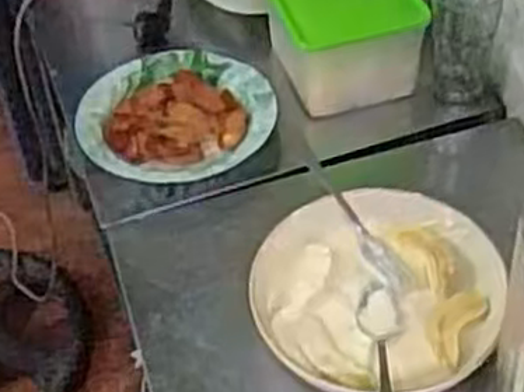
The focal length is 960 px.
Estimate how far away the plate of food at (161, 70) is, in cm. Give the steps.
Edges: (74, 117), (278, 117)
Actual span ≈ 22.1 cm
Apparent span = 278 - 74 = 204 px
Distance = focal length · actual span / apparent span = 960 · 22.1 / 204 = 104.0 cm
